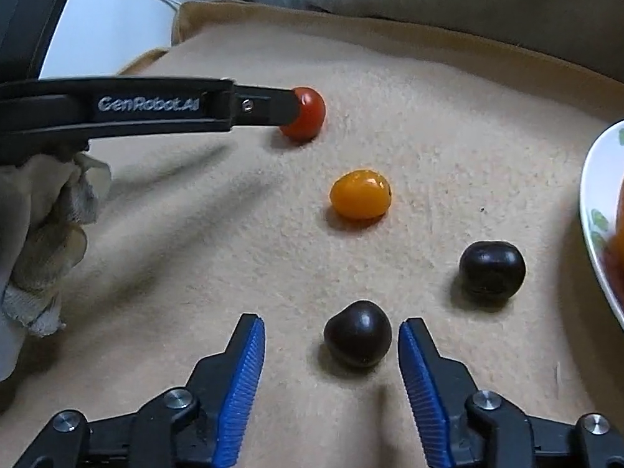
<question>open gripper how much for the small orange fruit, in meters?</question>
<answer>Approximately 0.029 m</answer>
